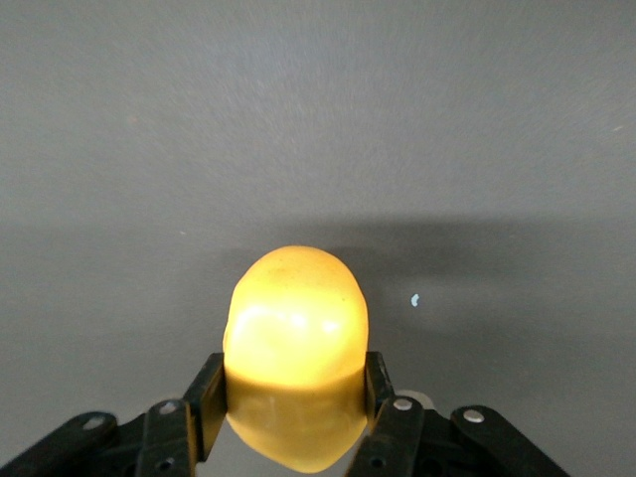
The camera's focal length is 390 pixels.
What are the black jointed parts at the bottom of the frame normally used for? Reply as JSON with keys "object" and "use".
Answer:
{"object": "gripper fingers", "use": "grasping and holding objects"}
Q: distance between the potato near 295,348 and point 373,40?
Answer:
14.3 centimeters
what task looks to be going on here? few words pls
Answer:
Grasping a rounded object
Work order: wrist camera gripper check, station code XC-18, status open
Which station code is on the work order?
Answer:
The station code is XC-18.
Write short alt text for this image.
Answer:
A smooth yellow, potato-like object is held between two black gripper fingers above a plain grey surface.
